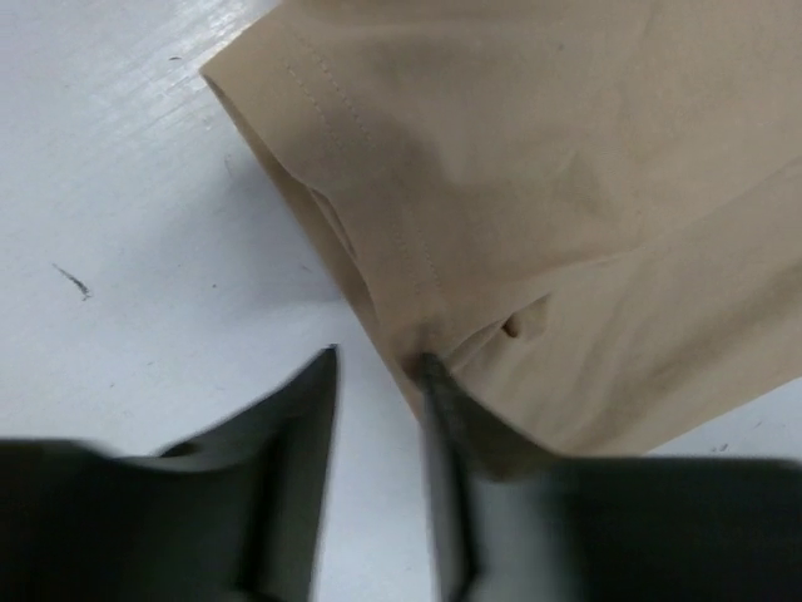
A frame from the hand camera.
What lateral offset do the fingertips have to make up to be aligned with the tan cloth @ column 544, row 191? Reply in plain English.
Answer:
52 mm right, more or less.
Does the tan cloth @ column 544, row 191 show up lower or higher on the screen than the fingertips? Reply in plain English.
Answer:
The tan cloth @ column 544, row 191 is higher in the image.
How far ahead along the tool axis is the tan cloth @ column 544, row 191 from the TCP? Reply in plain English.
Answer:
Looks like 47 mm.
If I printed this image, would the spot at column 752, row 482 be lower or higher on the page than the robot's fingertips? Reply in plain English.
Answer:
The spot at column 752, row 482 is lower in the image.
